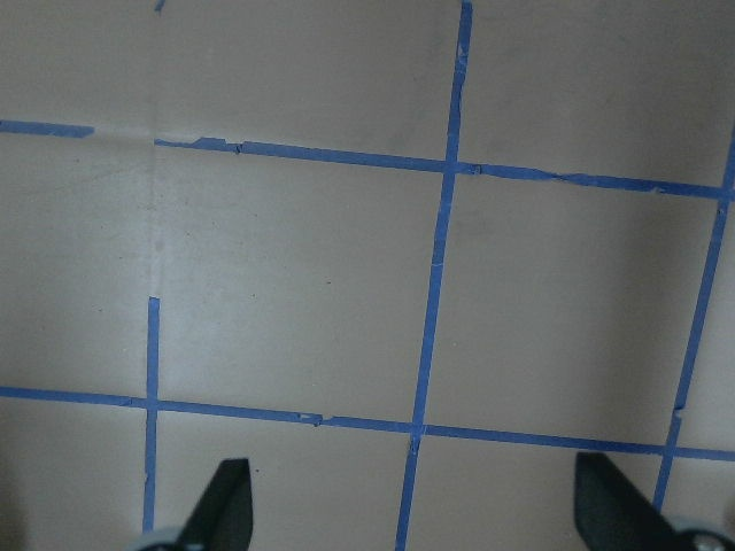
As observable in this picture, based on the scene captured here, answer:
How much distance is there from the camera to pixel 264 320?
0.48 m

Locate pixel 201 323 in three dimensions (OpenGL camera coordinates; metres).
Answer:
(-0.151, -0.043, -0.479)

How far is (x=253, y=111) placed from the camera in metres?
0.44

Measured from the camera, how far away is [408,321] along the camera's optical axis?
478mm

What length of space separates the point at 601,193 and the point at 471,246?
0.12 metres

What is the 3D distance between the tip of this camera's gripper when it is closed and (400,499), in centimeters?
38.6

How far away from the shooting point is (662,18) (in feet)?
1.41

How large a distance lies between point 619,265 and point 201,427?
40.6cm

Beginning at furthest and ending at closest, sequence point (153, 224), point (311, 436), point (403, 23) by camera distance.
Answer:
point (311, 436) → point (153, 224) → point (403, 23)

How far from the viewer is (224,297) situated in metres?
0.47

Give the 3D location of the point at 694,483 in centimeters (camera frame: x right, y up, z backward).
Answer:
(31.0, -19.9, -50.7)

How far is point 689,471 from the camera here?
0.51 m

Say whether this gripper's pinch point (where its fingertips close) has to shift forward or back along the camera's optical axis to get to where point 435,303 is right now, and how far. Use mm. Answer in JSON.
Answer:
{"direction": "forward", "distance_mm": 315}

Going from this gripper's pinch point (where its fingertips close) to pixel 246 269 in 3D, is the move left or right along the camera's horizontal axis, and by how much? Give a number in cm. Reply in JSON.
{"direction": "left", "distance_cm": 12.0}

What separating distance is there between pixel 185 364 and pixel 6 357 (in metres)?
0.17

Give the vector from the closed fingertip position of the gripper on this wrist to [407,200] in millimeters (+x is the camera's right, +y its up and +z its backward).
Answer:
(20, 122, -297)

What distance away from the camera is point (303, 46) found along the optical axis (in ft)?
1.42

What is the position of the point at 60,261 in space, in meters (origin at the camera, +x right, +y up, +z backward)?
(-0.272, 0.013, -0.468)

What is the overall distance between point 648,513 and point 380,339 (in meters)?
0.37

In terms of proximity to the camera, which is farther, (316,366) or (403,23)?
(316,366)

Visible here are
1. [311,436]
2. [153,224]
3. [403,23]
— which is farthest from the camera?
[311,436]

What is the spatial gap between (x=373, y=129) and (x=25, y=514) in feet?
1.63

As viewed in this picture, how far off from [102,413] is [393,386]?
271 millimetres

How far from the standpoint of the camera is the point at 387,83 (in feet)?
1.44

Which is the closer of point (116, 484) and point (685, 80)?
point (685, 80)

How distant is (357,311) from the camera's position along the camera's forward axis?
18.75 inches
